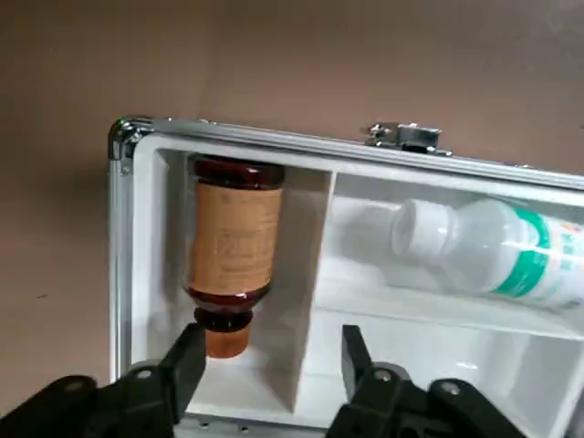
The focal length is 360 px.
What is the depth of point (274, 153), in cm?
14.9
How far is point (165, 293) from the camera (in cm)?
18.0
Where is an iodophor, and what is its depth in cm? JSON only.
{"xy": [234, 240], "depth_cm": 15.3}
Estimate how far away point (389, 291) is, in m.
0.20
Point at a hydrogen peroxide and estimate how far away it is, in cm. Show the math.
Pixel: (498, 254)
Edges: (481, 294), (499, 200)
Size in the image = √((499 − 481)² + (294 − 200)²) = 96 px
Real size ≈ 4.4 cm
Depth = focal length × real size ÷ size in the image = 360 × 4.4 ÷ 96 = 16.5 cm
